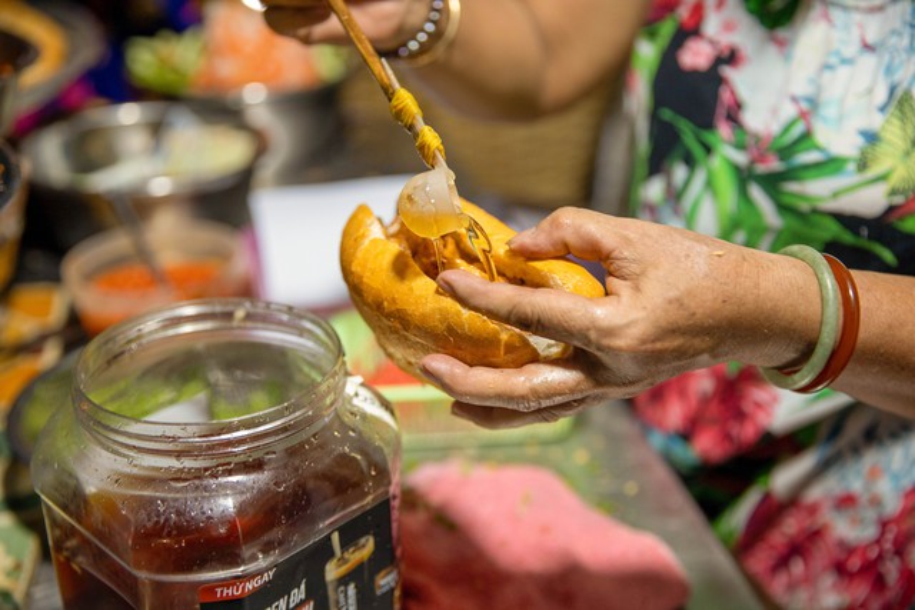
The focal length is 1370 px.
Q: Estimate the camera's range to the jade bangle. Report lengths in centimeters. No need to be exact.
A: roughly 71 cm
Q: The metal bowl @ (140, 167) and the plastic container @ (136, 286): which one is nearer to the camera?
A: the plastic container
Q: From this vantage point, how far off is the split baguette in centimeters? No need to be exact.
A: roughly 71 cm
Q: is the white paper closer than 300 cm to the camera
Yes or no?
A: yes
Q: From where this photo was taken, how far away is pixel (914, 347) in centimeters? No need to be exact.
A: roughly 74 cm
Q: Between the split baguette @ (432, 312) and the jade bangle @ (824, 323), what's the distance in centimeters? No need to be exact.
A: roughly 20 cm
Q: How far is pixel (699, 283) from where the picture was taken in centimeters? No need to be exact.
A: roughly 68 cm
